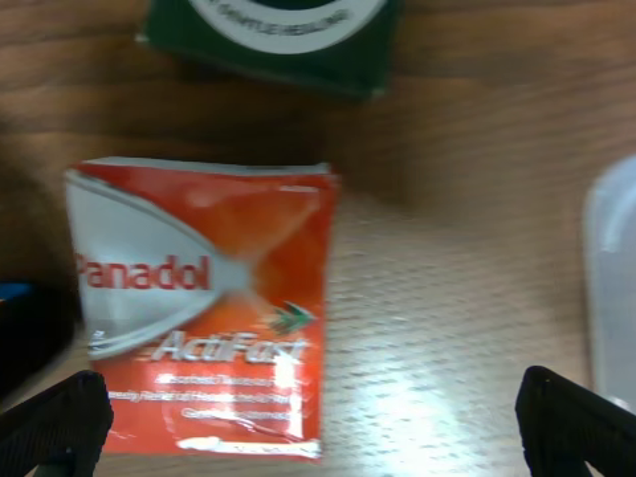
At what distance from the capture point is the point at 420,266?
14.6 cm

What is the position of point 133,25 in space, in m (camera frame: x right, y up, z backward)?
(-0.057, 0.066, -0.130)

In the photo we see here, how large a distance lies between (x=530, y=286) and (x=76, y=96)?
0.162m

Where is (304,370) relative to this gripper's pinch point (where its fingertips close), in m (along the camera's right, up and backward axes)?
(0.001, -0.001, -0.019)

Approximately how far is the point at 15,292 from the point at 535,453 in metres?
0.148

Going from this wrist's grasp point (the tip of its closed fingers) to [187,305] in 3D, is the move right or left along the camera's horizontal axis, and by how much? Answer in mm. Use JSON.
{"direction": "left", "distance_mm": 29}

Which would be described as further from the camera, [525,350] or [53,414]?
[525,350]

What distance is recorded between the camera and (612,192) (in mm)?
142

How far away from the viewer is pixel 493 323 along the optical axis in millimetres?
150

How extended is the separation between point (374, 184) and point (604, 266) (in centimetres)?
8.3

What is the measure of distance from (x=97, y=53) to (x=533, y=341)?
17.3 centimetres

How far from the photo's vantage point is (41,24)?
0.426 feet

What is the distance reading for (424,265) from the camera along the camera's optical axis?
0.146m

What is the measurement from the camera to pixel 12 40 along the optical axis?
5.13 inches

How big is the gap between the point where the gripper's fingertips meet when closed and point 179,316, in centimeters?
3.7

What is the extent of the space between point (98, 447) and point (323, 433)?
0.289ft

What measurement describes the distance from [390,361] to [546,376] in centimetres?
7.1

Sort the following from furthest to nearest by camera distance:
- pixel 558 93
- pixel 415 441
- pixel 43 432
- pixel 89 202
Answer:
pixel 415 441
pixel 558 93
pixel 89 202
pixel 43 432

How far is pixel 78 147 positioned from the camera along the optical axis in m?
0.137

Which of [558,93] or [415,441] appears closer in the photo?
[558,93]

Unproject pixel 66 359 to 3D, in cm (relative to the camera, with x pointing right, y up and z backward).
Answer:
(-9.0, -4.4, -15.1)

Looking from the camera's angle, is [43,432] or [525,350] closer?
[43,432]

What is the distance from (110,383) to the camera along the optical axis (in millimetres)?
112

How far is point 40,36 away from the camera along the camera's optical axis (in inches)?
5.13

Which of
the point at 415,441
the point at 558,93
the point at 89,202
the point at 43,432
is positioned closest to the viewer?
the point at 43,432

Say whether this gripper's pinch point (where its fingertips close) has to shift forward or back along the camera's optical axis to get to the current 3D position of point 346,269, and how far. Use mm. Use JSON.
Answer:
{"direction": "forward", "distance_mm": 51}

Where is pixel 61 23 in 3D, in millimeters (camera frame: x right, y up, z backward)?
(-80, 67, -130)
